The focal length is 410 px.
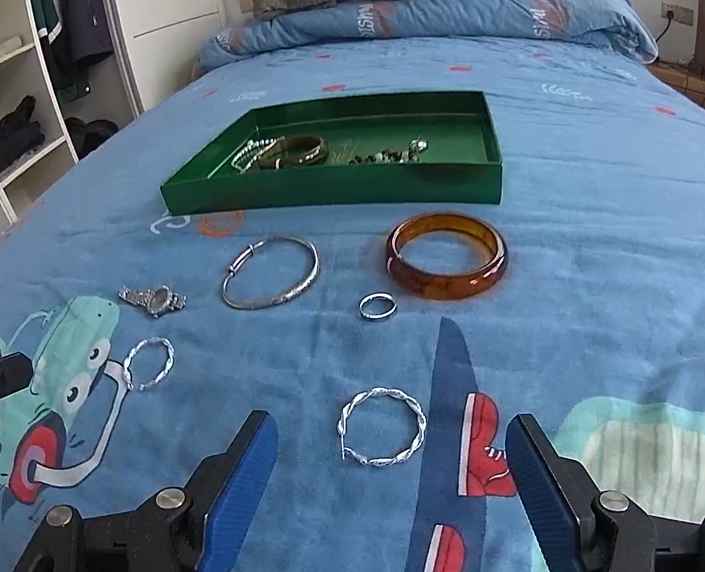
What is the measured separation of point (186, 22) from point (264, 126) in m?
1.486

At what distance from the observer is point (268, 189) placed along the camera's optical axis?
1.068 feet

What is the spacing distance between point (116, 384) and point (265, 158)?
27.6 centimetres

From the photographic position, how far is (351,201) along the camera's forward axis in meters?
0.316

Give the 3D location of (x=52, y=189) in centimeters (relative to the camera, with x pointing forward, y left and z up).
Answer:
(62.3, 58.7, 19.4)

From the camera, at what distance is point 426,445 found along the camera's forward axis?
0.165 m

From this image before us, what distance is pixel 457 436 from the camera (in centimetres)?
16.5

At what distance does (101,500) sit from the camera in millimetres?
171

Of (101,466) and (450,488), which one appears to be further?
(101,466)

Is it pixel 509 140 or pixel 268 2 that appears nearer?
pixel 509 140

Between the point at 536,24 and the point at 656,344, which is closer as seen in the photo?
the point at 656,344

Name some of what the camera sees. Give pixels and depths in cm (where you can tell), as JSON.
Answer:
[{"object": "small ring", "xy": [377, 306]}, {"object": "silver watch", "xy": [154, 297], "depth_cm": 28.0}, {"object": "green tray", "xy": [329, 187], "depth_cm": 31.2}, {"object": "amber bangle", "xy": [447, 254]}, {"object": "thin silver bangle", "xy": [270, 273]}]

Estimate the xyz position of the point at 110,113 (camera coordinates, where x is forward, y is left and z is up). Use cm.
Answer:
(137.1, 101.5, 72.3)

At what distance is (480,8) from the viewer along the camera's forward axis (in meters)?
1.001

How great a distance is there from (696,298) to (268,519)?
0.273 m

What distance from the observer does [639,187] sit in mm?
294

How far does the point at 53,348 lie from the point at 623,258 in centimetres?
43.3

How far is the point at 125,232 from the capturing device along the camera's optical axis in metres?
0.366
